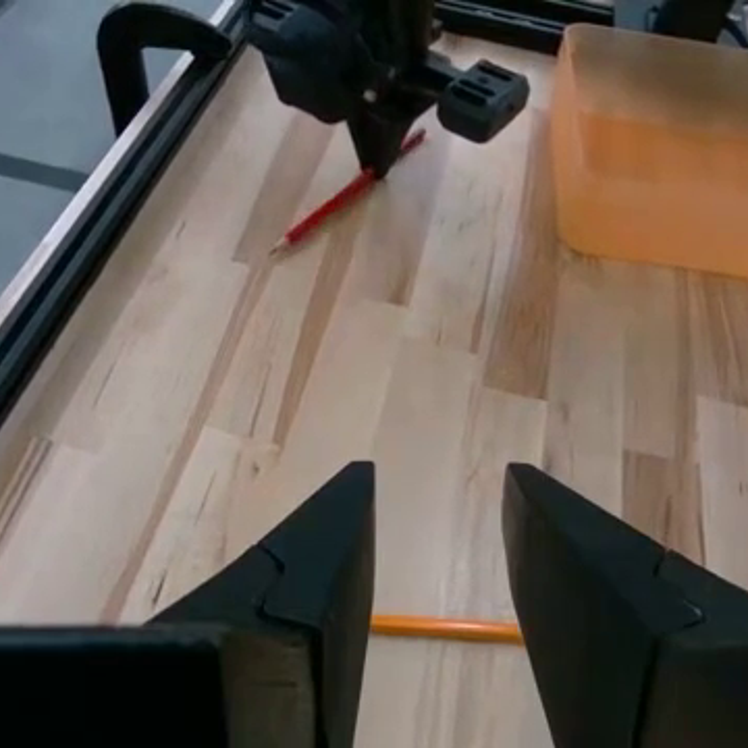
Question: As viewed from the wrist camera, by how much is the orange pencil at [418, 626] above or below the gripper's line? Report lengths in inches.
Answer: 6.0 inches down

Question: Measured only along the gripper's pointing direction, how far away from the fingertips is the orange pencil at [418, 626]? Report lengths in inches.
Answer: approximately 5.9 inches

